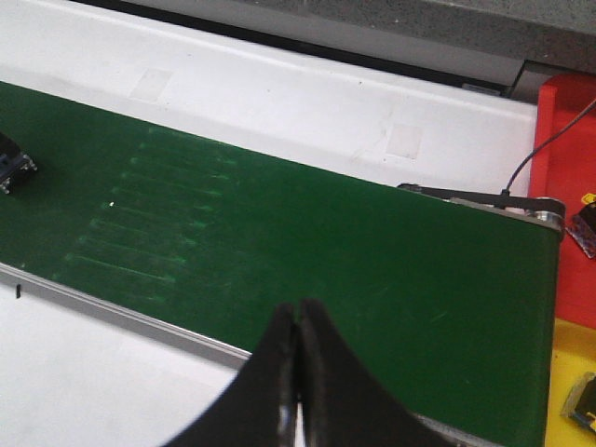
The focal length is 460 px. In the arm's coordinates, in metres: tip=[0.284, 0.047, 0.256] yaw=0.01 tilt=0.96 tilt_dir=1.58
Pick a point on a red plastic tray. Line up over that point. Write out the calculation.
Red plastic tray: pixel (563, 169)
Where the gripper would land: (311, 441)
Offset right in the picture ≈ 0.237 m
Offset up in the picture ≈ 0.228 m
Picture right, in the arm's axes = (cos(yaw), sin(yaw)) = (cos(0.01), sin(0.01)) = (1.000, 0.010)
Picture up, in the arm's axes = (-sin(yaw), cos(yaw)) = (-0.010, 1.000)
Move = offset right · picture right + offset up · picture up = 0.237 · (1.000, 0.010) + 0.228 · (-0.010, 1.000) = (0.235, 0.230) m
New position = tip + move = (0.284, 0.047) + (0.235, 0.230) = (0.519, 0.277) m
Length of the move = √(0.235² + 0.230²) = 0.329 m
Lined up before the move (within 0.02 m)? 0.329 ≥ 0.02, so no
